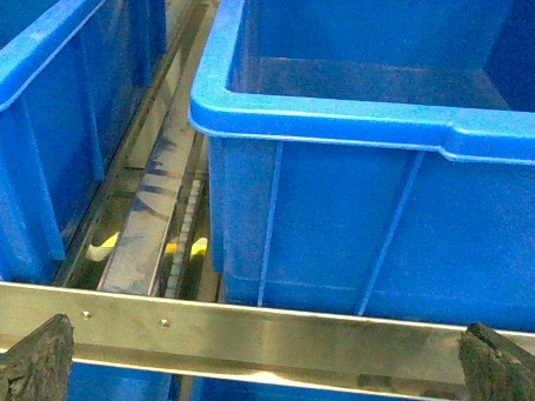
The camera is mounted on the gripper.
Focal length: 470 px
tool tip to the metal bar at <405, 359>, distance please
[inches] around 8.9 in
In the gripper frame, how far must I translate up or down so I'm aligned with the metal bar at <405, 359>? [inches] 5.7 in down
